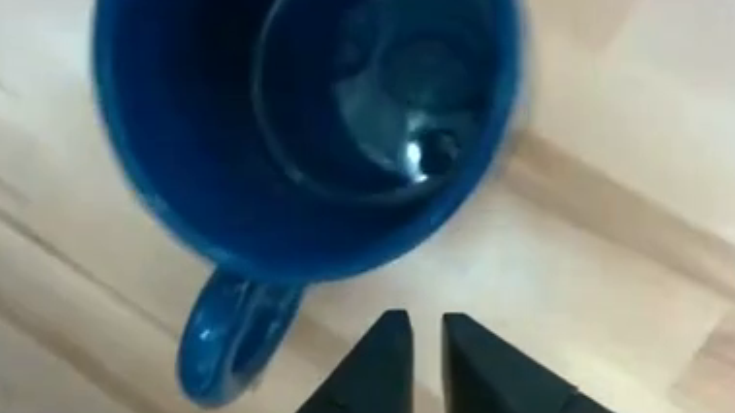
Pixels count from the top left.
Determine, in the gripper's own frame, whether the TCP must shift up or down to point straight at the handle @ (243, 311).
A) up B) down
B
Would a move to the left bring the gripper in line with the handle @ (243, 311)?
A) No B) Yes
B
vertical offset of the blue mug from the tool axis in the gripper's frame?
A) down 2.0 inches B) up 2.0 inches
B
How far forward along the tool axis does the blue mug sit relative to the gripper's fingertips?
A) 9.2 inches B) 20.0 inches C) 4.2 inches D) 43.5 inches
C
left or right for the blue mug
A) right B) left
B
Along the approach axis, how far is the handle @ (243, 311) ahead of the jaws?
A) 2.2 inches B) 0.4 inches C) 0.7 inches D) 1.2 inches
A
